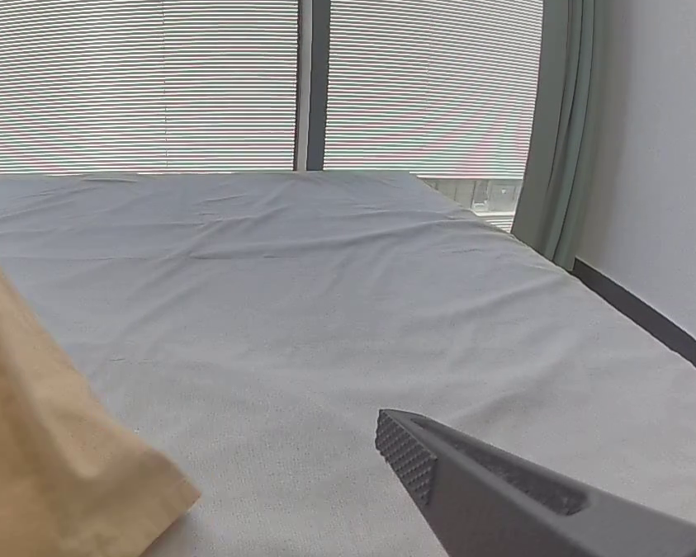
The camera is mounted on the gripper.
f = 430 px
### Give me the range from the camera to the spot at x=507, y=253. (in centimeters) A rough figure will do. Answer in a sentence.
Along the camera's viewing axis, the spot at x=507, y=253 is 100 centimeters out.

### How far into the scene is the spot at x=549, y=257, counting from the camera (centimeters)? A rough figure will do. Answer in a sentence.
The distance between the lens and the spot at x=549, y=257 is 182 centimeters.

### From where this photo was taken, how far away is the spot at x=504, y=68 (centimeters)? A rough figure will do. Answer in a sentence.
From where the picture was taken, the spot at x=504, y=68 is about 162 centimeters away.

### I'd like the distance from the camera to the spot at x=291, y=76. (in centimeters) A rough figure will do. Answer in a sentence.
Relative to the camera, the spot at x=291, y=76 sits at a depth of 147 centimeters.

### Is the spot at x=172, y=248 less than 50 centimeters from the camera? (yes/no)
No

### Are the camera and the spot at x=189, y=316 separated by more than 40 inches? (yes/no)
No

